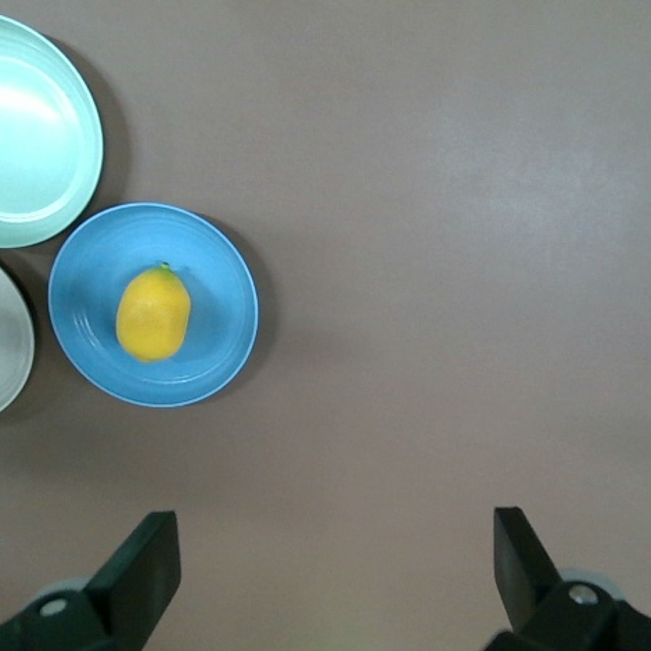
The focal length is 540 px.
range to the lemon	0.469 meters
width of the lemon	0.061 meters
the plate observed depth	0.527 meters
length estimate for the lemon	0.086 meters
